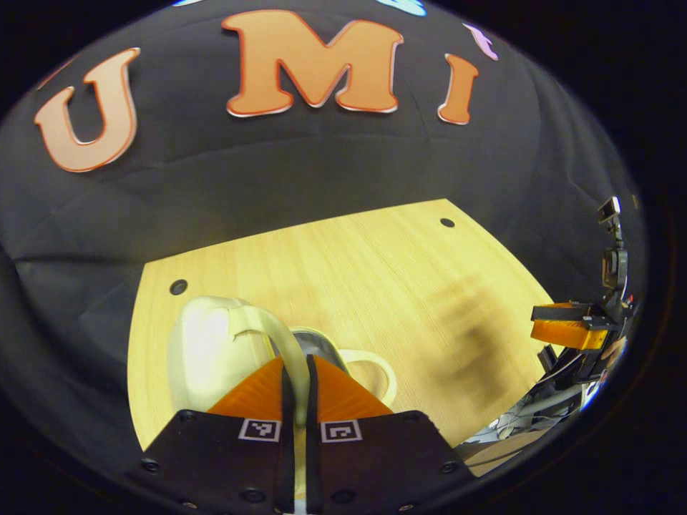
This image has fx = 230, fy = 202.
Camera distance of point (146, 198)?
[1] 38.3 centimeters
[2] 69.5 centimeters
[1] 38.3 centimeters

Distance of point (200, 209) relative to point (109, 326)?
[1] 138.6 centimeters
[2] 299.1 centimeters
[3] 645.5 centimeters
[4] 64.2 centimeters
[4] 64.2 centimeters

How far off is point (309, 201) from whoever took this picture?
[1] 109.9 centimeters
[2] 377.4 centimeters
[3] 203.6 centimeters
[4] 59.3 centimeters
[4] 59.3 centimeters

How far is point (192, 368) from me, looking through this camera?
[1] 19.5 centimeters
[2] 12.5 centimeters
[2] 12.5 centimeters

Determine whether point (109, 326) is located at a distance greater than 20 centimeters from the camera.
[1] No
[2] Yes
[2] Yes

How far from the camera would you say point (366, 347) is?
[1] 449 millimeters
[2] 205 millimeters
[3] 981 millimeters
[1] 449 millimeters

